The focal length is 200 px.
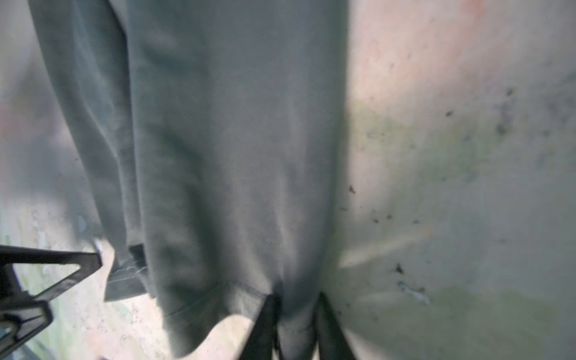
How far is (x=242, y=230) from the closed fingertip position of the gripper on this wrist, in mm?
39

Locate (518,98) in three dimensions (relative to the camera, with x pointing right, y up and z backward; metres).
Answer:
(0.065, 0.024, -0.058)

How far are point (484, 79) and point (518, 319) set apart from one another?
71 millimetres

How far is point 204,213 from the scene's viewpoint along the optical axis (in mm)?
101

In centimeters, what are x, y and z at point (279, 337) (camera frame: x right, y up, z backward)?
(-0.5, -6.0, -8.6)

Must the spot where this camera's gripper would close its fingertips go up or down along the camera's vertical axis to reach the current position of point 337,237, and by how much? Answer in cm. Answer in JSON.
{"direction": "up", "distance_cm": 3.0}

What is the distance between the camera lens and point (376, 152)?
3.01 inches

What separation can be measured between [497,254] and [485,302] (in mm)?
16

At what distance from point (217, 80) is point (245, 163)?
1.41 inches

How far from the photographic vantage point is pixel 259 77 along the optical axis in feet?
0.272

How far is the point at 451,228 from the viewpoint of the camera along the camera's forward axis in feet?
0.227

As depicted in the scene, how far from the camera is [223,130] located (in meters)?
0.091

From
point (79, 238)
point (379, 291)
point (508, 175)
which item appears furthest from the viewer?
point (79, 238)

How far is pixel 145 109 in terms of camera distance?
0.093 m

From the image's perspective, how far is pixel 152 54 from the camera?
91 mm

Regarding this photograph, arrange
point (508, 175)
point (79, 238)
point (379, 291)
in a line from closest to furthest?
point (508, 175), point (379, 291), point (79, 238)

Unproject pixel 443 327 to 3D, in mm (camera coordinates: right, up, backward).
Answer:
(55, -48, -74)

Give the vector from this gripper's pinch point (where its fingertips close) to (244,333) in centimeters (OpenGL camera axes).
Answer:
(-2.7, -3.1, -2.6)

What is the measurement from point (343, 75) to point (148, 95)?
0.087 metres

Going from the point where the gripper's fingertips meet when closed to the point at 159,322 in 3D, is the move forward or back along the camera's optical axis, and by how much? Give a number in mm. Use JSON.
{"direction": "forward", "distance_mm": 73}

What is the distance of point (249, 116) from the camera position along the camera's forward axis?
0.285ft

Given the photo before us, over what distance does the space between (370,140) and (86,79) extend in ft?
0.554

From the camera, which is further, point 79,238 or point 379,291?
point 79,238

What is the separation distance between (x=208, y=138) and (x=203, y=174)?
0.65 inches

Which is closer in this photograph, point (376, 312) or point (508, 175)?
point (508, 175)

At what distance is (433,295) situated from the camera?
0.074 meters

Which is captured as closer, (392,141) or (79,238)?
(392,141)
